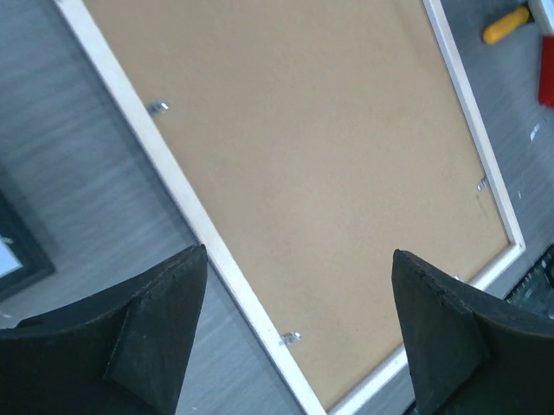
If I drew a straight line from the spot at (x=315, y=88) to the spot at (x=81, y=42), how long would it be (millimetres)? Approx. 189 mm.
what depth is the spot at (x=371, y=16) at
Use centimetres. Approx. 36.9 cm.
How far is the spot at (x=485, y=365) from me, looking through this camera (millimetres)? Approx. 69 mm.
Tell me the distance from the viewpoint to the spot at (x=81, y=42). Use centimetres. Approx. 27.4 cm.
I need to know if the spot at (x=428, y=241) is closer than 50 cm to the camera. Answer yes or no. Yes.
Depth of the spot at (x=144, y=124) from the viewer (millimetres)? Approx. 291 mm.
